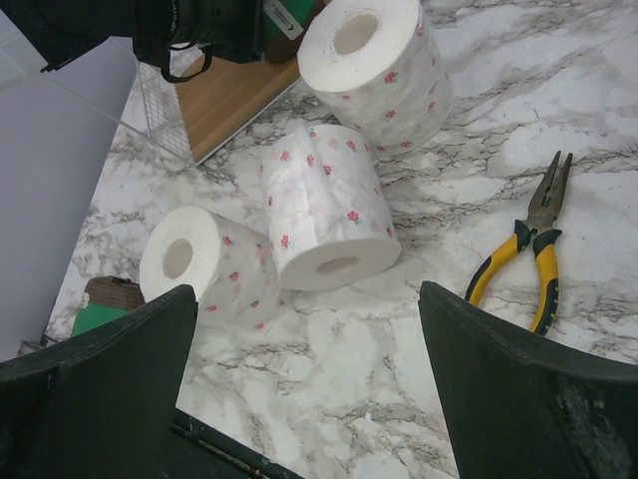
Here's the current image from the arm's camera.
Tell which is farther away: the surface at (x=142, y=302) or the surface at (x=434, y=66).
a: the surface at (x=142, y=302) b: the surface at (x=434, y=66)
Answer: a: the surface at (x=142, y=302)
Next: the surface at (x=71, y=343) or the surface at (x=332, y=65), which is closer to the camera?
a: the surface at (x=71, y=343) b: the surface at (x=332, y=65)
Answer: a: the surface at (x=71, y=343)
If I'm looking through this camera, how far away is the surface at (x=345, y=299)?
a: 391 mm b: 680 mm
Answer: a: 391 mm
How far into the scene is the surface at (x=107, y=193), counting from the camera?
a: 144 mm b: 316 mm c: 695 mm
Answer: c: 695 mm
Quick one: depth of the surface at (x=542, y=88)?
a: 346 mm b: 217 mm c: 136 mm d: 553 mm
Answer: a: 346 mm
